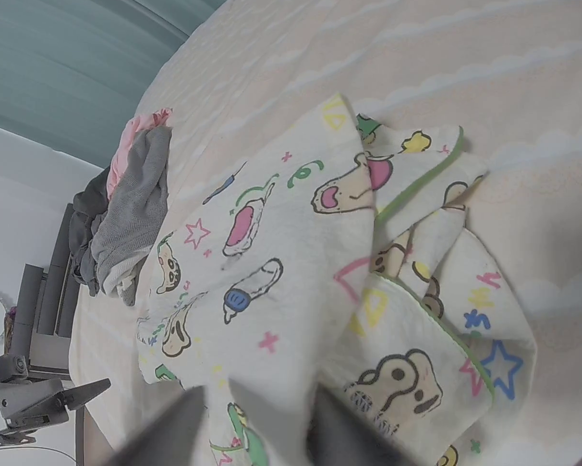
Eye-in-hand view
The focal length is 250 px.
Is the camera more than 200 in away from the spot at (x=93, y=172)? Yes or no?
no

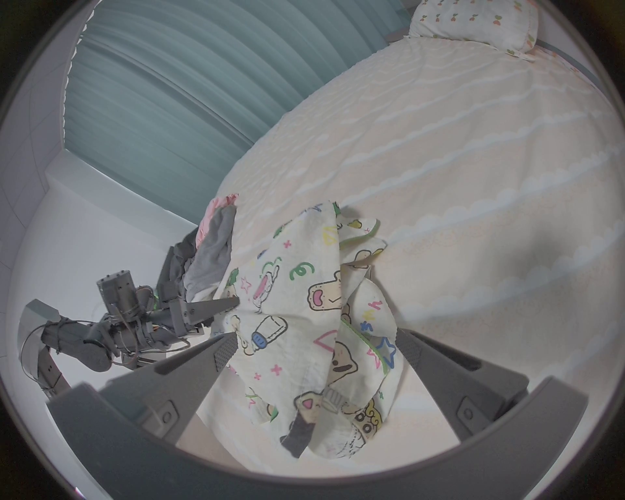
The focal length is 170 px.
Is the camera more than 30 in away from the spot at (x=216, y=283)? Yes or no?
no

